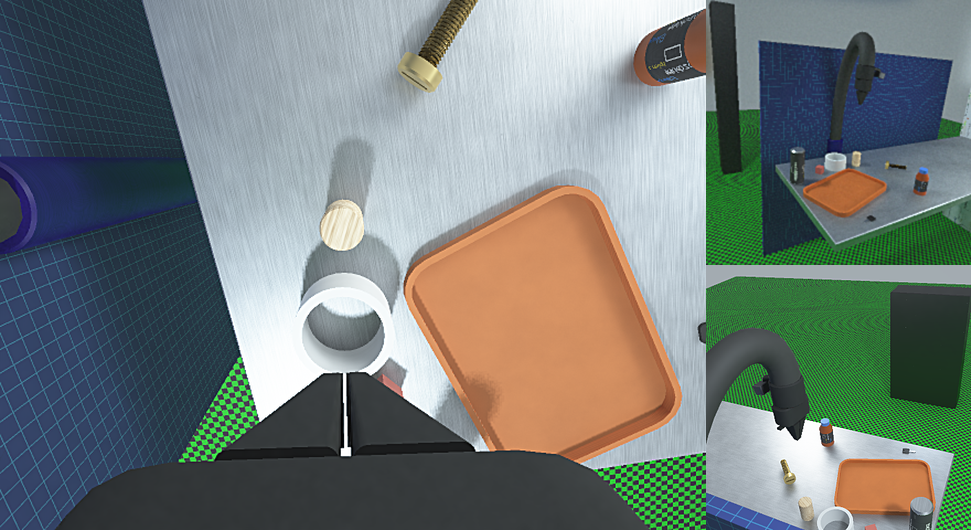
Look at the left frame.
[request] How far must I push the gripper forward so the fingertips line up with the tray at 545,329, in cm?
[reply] 27.8 cm
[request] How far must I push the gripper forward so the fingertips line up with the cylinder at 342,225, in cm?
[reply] 22.2 cm
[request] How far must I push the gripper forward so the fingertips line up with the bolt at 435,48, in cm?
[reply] 24.5 cm
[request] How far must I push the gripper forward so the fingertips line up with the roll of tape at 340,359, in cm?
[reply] 26.9 cm
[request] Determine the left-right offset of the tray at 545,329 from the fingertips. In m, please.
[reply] Right 0.208 m
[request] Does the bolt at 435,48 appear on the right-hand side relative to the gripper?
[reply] Yes
